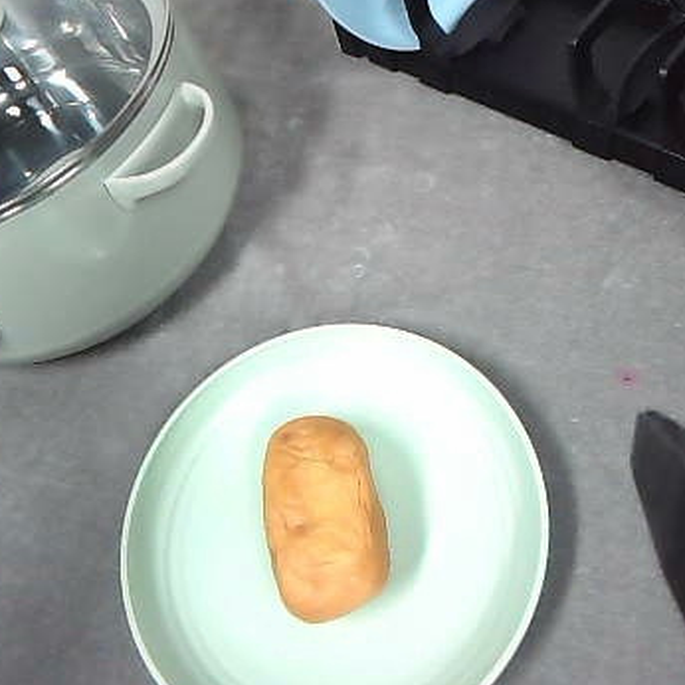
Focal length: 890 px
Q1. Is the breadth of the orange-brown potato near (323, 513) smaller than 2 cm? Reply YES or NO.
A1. NO.

